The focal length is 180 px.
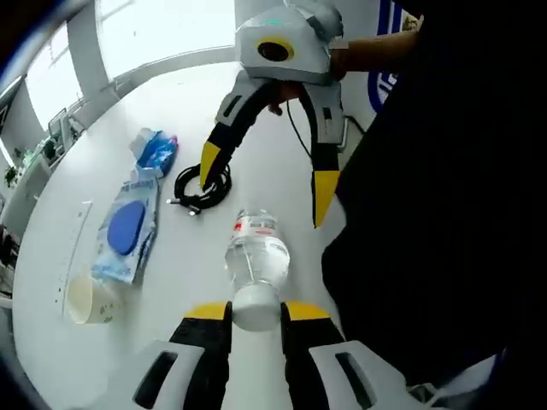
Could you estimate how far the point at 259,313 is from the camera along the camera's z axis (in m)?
0.10

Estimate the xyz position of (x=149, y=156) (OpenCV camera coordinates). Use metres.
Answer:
(-0.259, -0.135, 0.330)

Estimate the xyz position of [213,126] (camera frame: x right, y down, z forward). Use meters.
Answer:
(-0.144, -0.252, 0.448)

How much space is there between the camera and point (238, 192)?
0.32 meters

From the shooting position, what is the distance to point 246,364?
0.18 meters

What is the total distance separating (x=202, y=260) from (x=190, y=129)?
15.45 inches

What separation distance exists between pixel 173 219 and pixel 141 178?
0.418ft

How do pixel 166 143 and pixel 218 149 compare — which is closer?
pixel 218 149

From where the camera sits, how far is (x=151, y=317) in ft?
0.68

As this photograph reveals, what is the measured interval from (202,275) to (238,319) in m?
0.17

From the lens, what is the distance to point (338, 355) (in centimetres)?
5.0

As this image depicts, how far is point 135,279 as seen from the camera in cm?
23.8

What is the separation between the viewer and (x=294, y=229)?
283 mm

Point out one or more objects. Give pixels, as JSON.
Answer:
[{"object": "bottle", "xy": [256, 256]}, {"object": "white table", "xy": [102, 129]}]

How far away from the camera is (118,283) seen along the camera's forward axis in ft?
0.76

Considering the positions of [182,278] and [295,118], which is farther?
[295,118]

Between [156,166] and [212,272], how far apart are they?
0.808 feet

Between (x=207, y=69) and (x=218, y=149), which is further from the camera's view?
(x=207, y=69)
